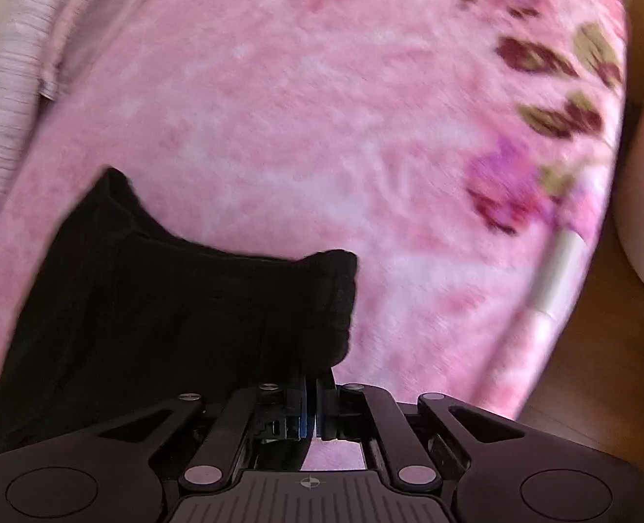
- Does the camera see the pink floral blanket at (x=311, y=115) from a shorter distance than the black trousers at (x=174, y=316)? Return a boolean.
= false
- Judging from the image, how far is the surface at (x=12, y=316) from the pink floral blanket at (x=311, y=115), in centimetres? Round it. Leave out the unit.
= 48
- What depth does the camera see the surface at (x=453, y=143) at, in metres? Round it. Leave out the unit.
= 0.20
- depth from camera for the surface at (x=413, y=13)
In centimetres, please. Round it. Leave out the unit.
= 26
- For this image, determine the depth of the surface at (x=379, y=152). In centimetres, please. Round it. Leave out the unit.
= 22
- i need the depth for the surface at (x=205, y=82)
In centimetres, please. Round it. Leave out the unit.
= 34
